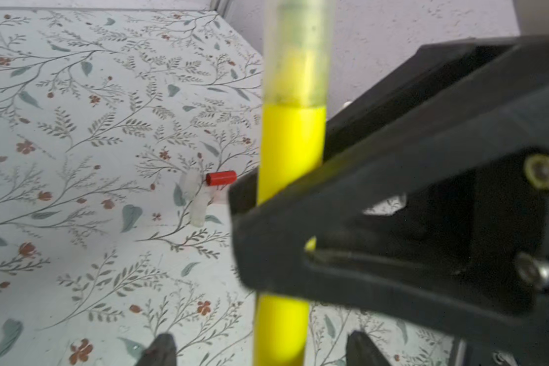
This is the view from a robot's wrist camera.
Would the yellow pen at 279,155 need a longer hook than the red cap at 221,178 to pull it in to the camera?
no

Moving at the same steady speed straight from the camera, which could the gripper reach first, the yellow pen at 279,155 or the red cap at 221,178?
the yellow pen

